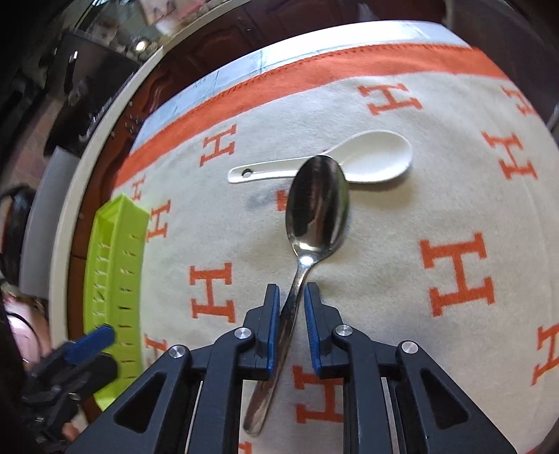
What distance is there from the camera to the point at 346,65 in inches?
6.46

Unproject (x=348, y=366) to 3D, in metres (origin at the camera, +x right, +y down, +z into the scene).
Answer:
(0.022, 0.047, 0.067)

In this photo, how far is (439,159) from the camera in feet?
0.362

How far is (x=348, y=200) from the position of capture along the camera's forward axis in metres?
0.119

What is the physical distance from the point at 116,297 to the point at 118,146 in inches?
19.38

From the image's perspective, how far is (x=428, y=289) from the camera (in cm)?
9.8

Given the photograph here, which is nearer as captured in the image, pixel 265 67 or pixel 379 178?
pixel 379 178

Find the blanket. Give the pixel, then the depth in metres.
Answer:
(401, 251), 0.109 metres

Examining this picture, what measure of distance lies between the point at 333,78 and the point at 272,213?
15.3 centimetres

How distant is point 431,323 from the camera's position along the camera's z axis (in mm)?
92

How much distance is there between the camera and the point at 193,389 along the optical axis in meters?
0.061

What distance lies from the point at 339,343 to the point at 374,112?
161 mm

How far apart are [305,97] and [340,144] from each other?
0.269ft

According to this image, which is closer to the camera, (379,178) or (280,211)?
(379,178)

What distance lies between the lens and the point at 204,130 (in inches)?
8.56

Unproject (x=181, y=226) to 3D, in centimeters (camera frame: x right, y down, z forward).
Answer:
(-10.3, -1.3, 18.6)

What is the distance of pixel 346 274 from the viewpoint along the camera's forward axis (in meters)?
0.118

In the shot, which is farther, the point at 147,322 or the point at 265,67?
the point at 265,67

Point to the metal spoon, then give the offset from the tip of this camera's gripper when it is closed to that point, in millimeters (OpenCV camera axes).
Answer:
(316, 206), offset (14, -55, -12)
